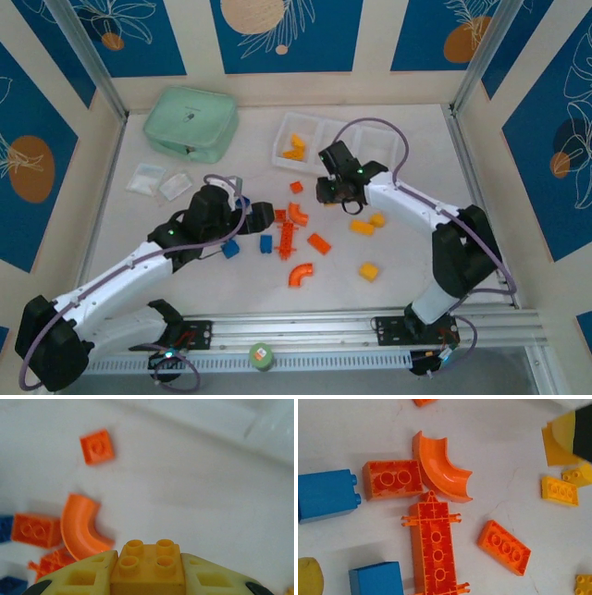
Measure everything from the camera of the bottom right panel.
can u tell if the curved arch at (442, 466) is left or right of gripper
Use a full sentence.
With the gripper as reference, the curved arch at (442, 466) sits to the left.

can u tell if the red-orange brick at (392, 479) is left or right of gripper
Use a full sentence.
With the gripper as reference, the red-orange brick at (392, 479) sits to the left.

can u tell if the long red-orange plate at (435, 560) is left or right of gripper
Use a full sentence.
With the gripper as reference, the long red-orange plate at (435, 560) sits to the left.

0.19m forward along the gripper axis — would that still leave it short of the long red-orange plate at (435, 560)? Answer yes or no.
no

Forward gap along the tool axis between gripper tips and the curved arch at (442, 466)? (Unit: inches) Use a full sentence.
The approach-axis offset between the TCP and the curved arch at (442, 466) is 7.3in.

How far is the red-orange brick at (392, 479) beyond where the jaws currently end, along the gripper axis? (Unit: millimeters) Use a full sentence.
The approach-axis offset between the TCP and the red-orange brick at (392, 479) is 143mm.

